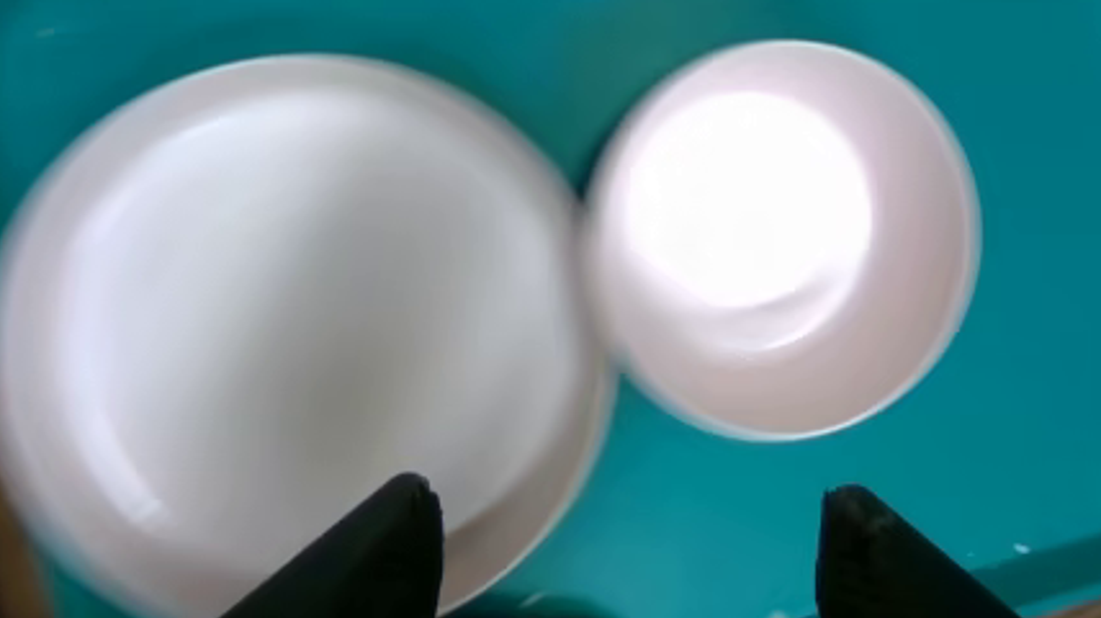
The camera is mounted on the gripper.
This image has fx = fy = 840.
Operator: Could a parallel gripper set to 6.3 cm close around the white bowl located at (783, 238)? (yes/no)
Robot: No
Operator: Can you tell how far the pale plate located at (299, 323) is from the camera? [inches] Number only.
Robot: 10.8
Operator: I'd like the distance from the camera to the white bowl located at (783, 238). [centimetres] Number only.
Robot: 29.2
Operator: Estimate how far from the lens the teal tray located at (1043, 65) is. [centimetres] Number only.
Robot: 30.8
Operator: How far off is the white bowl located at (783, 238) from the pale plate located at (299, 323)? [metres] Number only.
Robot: 0.165
